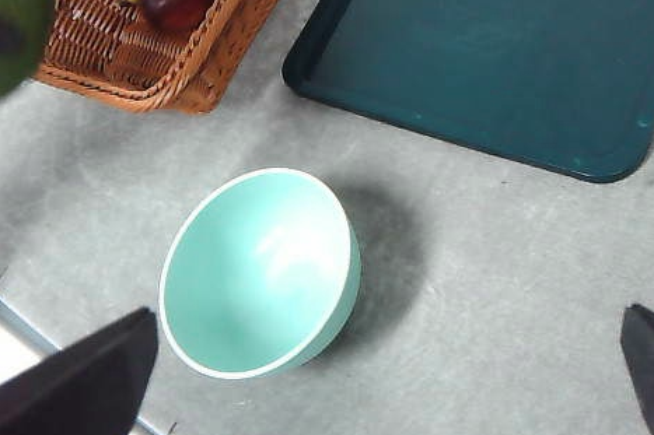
Does the teal bowl fit in 30 centimeters of space side to side? Write 1 for yes and 0 for no. Answer: 1
distance camera the teal bowl
Use centimetres. Answer: ~40.2 centimeters
